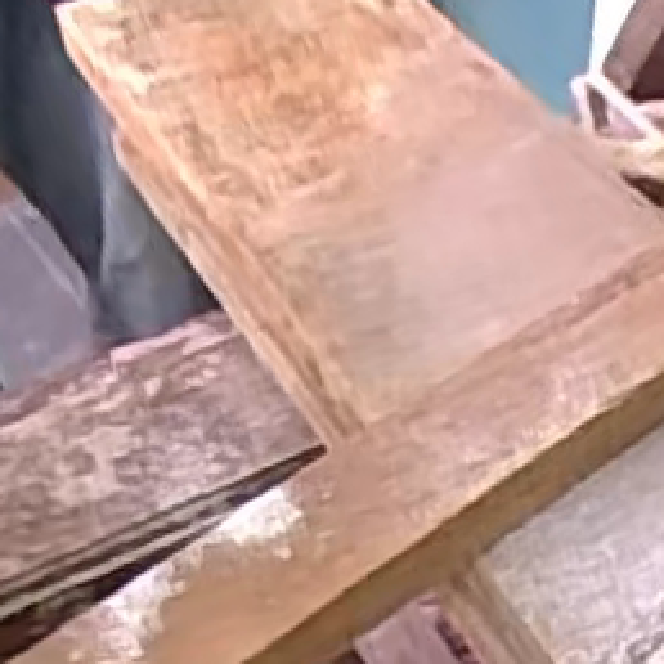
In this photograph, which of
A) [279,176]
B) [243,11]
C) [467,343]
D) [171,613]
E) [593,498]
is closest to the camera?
[171,613]

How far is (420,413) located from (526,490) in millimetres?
49

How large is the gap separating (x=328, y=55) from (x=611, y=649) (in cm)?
40.1

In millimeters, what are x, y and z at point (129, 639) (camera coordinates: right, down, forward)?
(-67, 103, 568)

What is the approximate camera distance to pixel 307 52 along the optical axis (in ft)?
2.896

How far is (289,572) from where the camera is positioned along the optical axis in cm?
58.3

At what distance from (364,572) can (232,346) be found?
24.3cm

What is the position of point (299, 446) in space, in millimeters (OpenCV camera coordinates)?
(-14, 51, 756)

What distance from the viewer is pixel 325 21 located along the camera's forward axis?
0.904 metres

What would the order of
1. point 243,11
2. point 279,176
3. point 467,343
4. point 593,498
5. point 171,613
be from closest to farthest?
1. point 171,613
2. point 593,498
3. point 467,343
4. point 279,176
5. point 243,11

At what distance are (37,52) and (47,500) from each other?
2.489 feet

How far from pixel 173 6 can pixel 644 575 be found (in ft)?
1.446

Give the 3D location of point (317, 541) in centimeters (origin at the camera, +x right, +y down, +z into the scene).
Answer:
(-0.5, 7.4, 59.1)

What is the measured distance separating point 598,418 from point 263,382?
20.6 centimetres

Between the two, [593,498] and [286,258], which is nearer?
[593,498]

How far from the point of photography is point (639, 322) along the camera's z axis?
2.177 ft

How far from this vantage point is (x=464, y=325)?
72.2 cm

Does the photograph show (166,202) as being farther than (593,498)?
Yes

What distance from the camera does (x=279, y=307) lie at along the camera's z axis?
0.734m

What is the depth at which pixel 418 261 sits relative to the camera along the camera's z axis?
0.753m

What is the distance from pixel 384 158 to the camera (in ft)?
2.650

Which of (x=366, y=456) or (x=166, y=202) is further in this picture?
(x=166, y=202)

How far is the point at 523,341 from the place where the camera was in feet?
2.150
